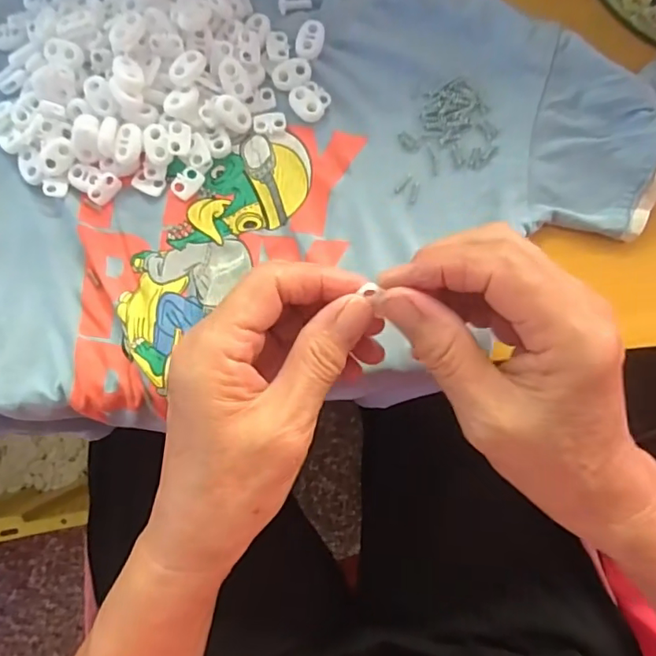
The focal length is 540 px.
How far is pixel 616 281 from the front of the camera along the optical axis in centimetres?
29.0

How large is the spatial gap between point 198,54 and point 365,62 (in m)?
0.093

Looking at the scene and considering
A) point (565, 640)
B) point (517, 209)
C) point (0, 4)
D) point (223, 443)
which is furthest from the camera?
point (565, 640)

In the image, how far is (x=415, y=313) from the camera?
8.26 inches

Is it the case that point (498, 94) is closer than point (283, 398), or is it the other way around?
point (283, 398)

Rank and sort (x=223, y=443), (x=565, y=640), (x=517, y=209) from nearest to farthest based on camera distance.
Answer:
(x=223, y=443), (x=517, y=209), (x=565, y=640)

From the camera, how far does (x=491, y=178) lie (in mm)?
293

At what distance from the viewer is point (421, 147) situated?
0.299 m

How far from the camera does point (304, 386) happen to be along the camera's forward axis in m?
0.208

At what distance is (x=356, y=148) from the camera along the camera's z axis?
0.302m

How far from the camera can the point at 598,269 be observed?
290 mm

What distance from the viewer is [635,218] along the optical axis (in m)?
0.284

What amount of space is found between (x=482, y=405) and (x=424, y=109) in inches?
7.07

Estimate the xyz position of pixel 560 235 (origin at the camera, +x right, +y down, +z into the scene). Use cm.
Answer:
(12.4, -5.0, 29.0)

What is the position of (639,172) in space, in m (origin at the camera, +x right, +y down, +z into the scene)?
(0.162, -0.081, 0.283)

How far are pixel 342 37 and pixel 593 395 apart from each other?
237mm

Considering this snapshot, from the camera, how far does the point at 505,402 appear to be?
20.3 centimetres

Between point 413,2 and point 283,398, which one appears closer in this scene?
point 283,398

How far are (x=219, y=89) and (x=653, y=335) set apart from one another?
10.62 inches

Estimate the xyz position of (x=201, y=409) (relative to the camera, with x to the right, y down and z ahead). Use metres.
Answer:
(-0.047, 0.031, 0.201)

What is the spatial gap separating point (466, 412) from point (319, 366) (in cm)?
6.0

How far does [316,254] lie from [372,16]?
0.141 metres

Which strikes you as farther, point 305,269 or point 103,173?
point 103,173
